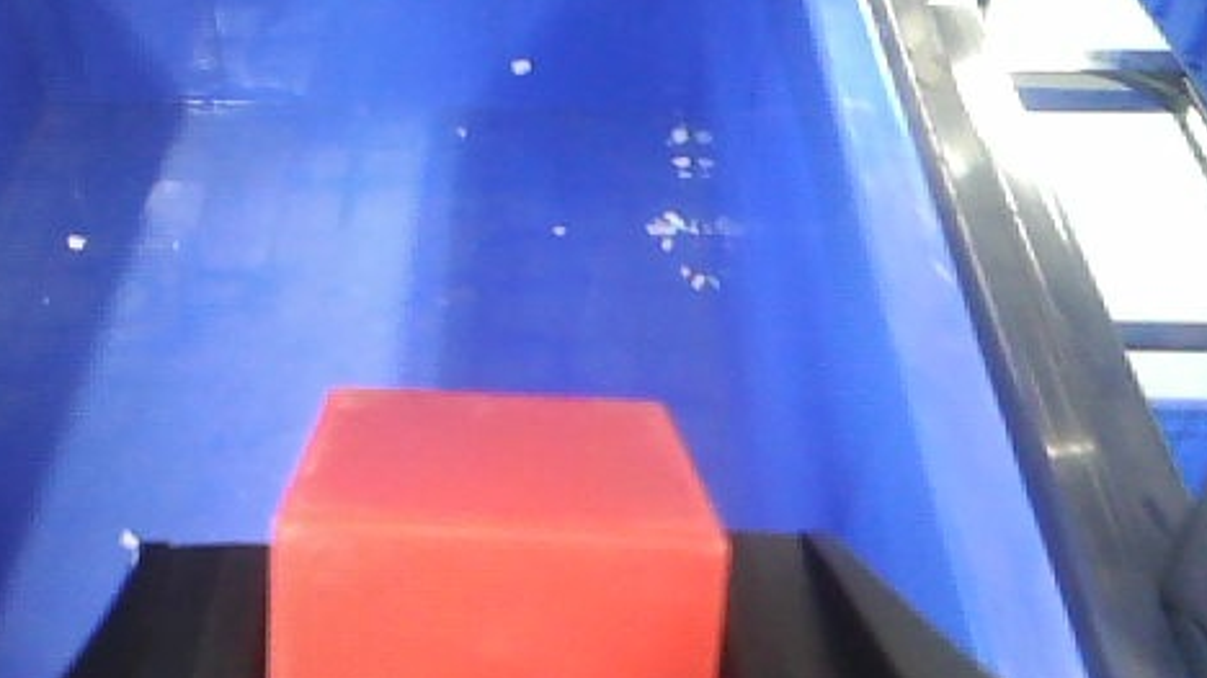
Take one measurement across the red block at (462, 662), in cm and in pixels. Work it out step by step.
Real size ≈ 3.4 cm
Endpoints: (267, 653), (715, 675)
Size in the image = sqrt((715 - 267)^2 + (675 - 653)^2) = 449 px
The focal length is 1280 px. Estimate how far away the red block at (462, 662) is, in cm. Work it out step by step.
Depth = focal length * real size / size in the image = 1280 * 3.4 / 449 = 9.7 cm
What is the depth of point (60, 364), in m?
0.491
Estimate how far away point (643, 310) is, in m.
0.511
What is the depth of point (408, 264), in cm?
53.1
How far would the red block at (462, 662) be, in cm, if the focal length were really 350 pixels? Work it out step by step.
Depth = focal length * real size / size in the image = 350 * 3.4 / 449 = 2.7 cm
